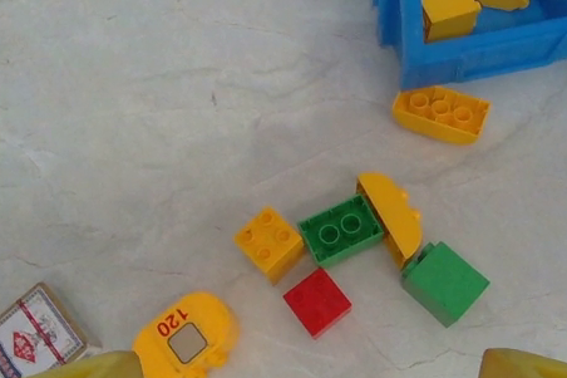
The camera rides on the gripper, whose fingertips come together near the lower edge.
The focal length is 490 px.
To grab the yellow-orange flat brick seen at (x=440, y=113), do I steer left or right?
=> Right.
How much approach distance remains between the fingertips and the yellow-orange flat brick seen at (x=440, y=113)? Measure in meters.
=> Something like 0.27 m.
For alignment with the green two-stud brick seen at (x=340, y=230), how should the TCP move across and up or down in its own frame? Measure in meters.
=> Aligning the claw with the green two-stud brick seen at (x=340, y=230) in gripper coordinates takes 0.02 m to the right and 0.10 m down.
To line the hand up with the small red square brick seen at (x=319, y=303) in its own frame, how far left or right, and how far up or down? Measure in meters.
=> To center the small red square brick seen at (x=319, y=303) on the tool axis, the gripper moves 0.01 m to the right and 0.13 m down.
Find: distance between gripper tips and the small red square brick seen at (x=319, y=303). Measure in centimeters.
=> approx 22 cm
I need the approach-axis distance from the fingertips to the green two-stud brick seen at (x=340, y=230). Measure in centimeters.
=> Estimated 22 cm.
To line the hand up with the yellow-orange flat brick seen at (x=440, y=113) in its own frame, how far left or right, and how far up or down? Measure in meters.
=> You'd move 0.10 m to the right and 0.03 m down.
